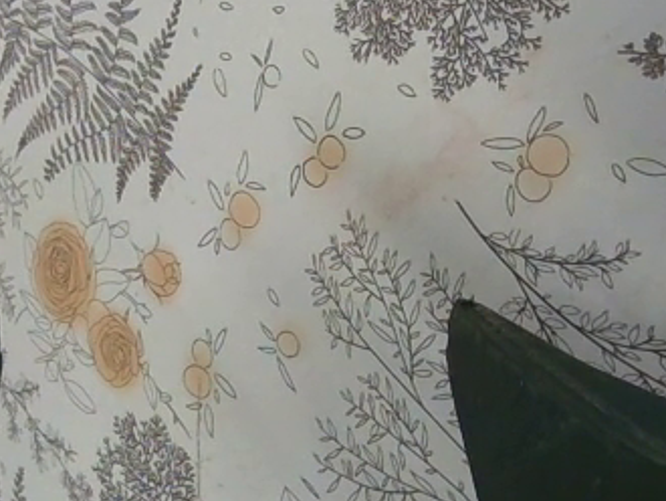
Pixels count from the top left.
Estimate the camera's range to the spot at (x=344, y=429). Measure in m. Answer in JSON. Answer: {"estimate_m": 0.229}
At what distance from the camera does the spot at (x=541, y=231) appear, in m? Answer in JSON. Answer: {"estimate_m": 0.193}
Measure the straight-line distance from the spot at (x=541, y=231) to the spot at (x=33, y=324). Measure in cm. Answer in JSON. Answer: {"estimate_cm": 21.3}
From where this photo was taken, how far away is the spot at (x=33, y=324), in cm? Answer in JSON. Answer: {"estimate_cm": 31.5}
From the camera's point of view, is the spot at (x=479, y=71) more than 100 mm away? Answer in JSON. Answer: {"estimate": true}
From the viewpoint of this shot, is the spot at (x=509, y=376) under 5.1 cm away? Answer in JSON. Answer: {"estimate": false}
